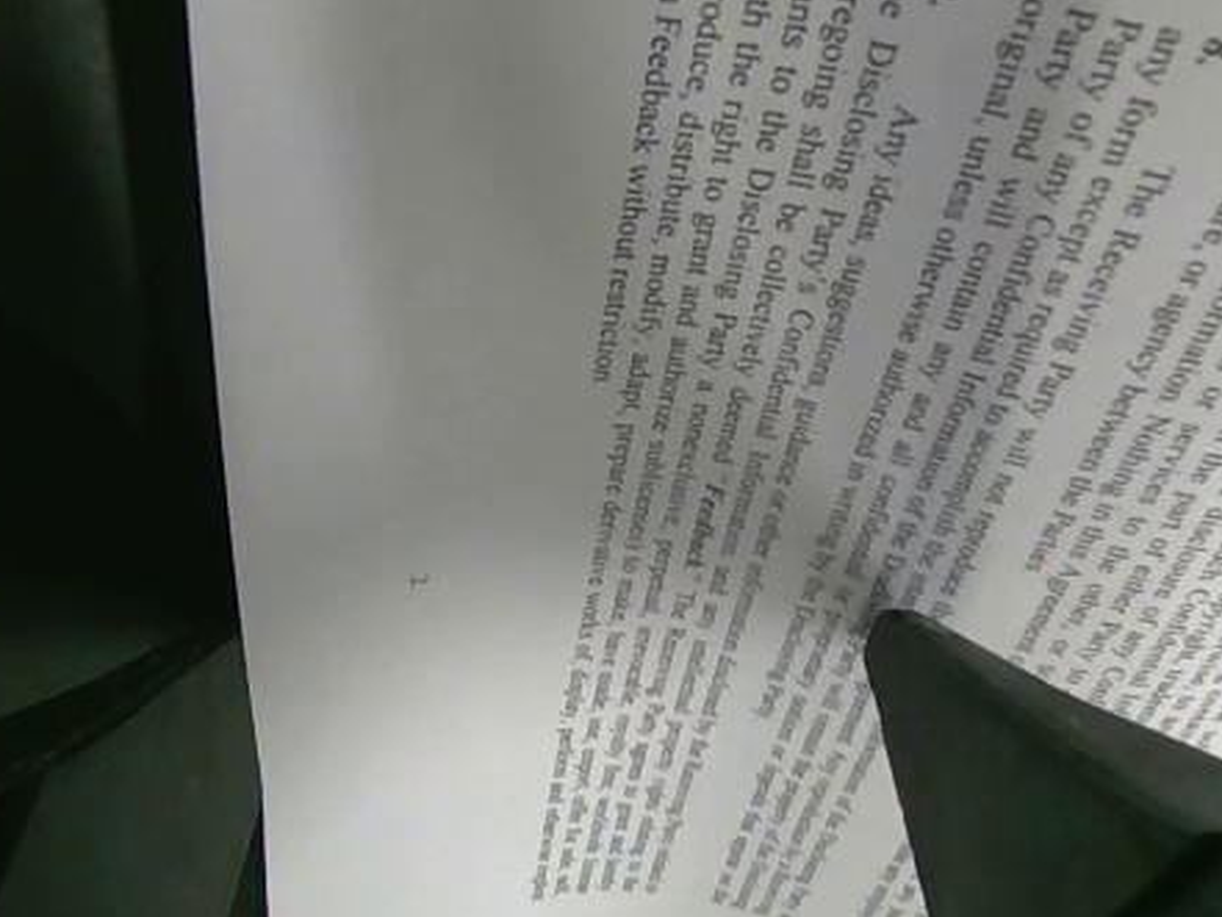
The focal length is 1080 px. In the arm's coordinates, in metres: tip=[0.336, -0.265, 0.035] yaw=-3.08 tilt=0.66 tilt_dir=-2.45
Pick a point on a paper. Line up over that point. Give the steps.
Paper: pixel (757, 236)
Spot straight below the gripper: (560, 623)
Error right in the image ≈ 0.017 m
Error up in the image ≈ 0.055 m
Image right, in the arm's axes = (cos(yaw), sin(yaw)) = (cos(-3.08), sin(-3.08)) = (-0.998, -0.062)
Image up, in the arm's axes = (-sin(yaw), cos(yaw)) = (0.062, -0.998)
Move = error right × image right + error up × image up = 0.017 × (-0.998, -0.062) + 0.055 × (0.062, -0.998) = (-0.014, -0.056) m
Target = tip + move = (0.336, -0.265) + (-0.014, -0.056) = (0.322, -0.321) m
Distance to move = √((-0.014)² + (-0.056)²) = 0.058 m
Lined up before the move (within 0.02 m)? 0.058 ≥ 0.02, so no
